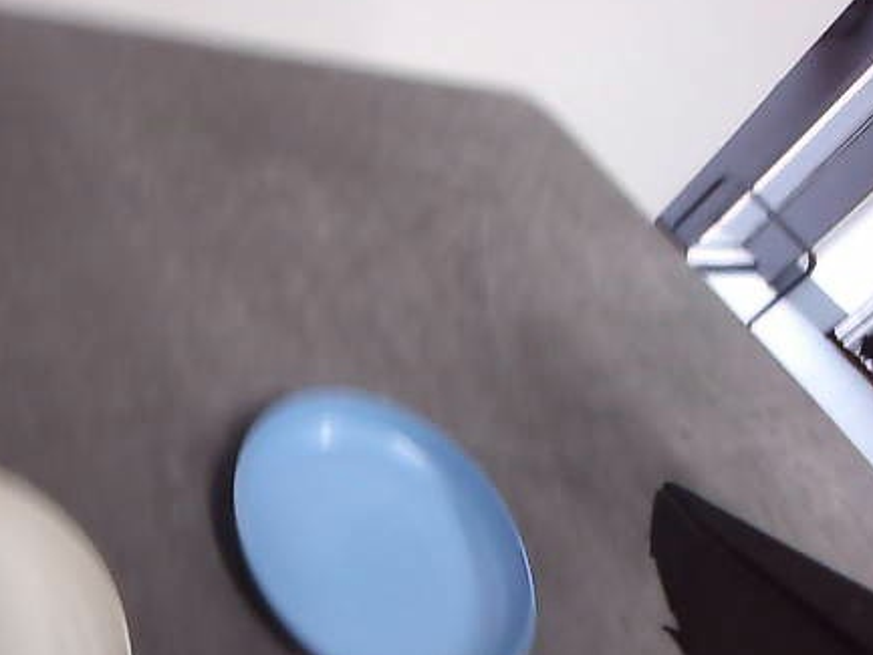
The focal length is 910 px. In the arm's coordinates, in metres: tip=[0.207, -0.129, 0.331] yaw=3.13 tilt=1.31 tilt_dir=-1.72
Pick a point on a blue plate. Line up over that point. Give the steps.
Blue plate: at (380, 541)
Going straight down, the gripper lands: below the picture
Error right in the picture ≈ 0.186 m
Error up in the picture ≈ 0.265 m
Picture right, in the arm's axes = (cos(yaw), sin(yaw)) = (cos(3.13), sin(3.13)) = (-1.000, 0.012)
Picture up, in the arm's axes = (-sin(yaw), cos(yaw)) = (-0.012, -1.000)
Move = error right × picture right + error up × picture up = 0.186 × (-1.000, 0.012) + 0.265 × (-0.012, -1.000) = (-0.189, -0.263) m
Goal = tip + move = (0.207, -0.129) + (-0.189, -0.263) = (0.018, -0.392) m
Distance to move = √((-0.189)² + (-0.263)²) = 0.324 m
Lined up before the move (within 0.02 m)? 0.324 ≥ 0.02, so no
